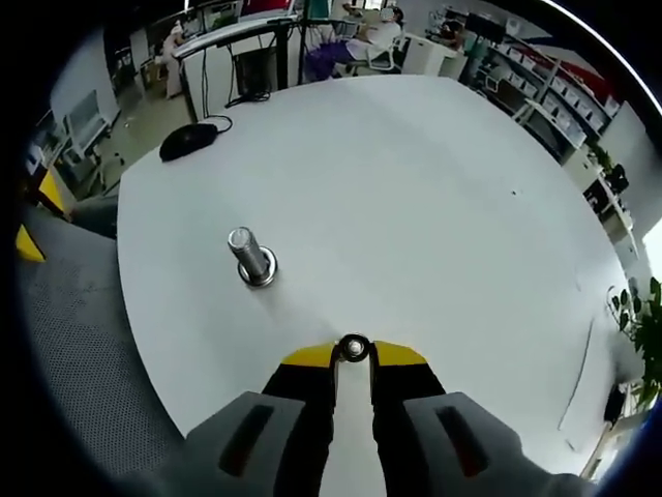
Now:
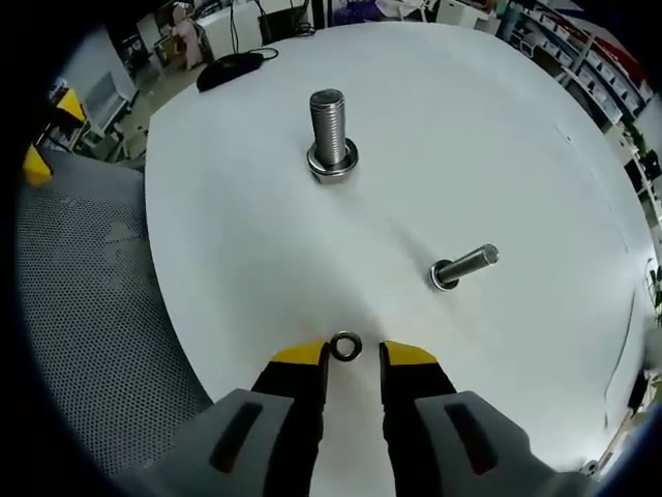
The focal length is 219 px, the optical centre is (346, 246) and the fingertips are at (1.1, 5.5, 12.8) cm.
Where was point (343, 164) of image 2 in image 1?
[266, 274]
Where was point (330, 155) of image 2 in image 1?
[254, 269]
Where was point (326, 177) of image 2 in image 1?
[254, 286]
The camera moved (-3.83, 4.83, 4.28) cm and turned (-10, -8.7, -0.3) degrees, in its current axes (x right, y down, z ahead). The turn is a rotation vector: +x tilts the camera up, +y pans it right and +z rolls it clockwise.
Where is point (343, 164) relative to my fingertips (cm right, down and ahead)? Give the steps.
In image 1: (266, 274)
Lens distortion: too large to triangulate
Estimated depth ≈ 14.2 cm
Right of the camera ≈ -0.1 cm
Down from the camera ≈ -5.6 cm
From the fingertips = (right, down, depth) - fingertips = (-0.1, -5.6, 14.2) - (1.1, 5.5, 12.8) = (-1.2, -11.1, 1.4) cm
Would the fingertips close on that exact spot? no
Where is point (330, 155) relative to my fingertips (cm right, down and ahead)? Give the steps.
In image 1: (254, 269)
Lens distortion: too large to triangulate
Estimated depth ≈ 13.4 cm
Right of the camera ≈ -1.0 cm
Down from the camera ≈ -5.9 cm
From the fingertips = (right, down, depth) - fingertips = (-1.0, -5.9, 13.4) - (1.1, 5.5, 12.8) = (-2.1, -11.4, 0.6) cm
Would the fingertips close on that exact spot? no
